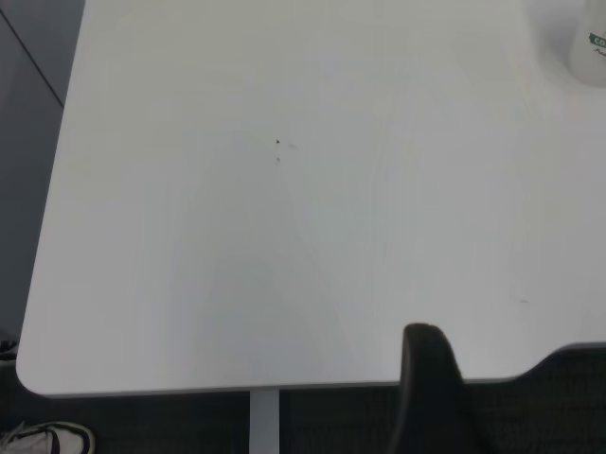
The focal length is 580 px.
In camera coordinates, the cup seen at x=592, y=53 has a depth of 55 centimeters.
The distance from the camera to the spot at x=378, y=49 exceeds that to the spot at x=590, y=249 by 11 centimeters.
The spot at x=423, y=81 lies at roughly 59 centimeters from the camera.
